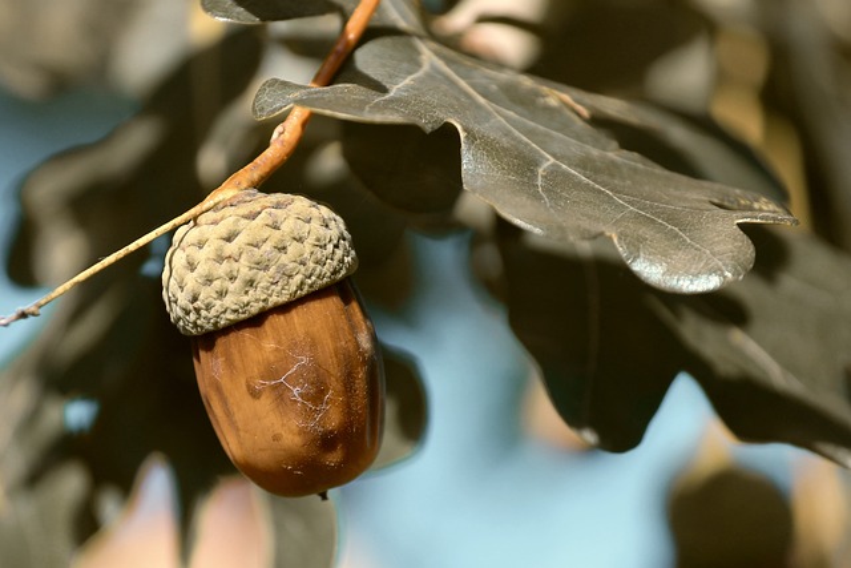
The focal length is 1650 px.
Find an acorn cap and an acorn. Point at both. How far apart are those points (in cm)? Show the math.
Acorn cap: pixel (251, 260), depth ≈ 15.1 cm
Acorn: pixel (279, 341), depth ≈ 15.1 cm
Difference in the image plane ≈ 0.8 cm
Depth difference = 15.1 - 15.1 = 0.0 cm
Total distance = √(difference in the image plane² + depth difference²) = √(0.8² + 0.0²) = 0.8 cm
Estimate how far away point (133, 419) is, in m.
0.198
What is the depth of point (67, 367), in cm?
19.8
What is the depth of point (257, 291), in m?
0.151
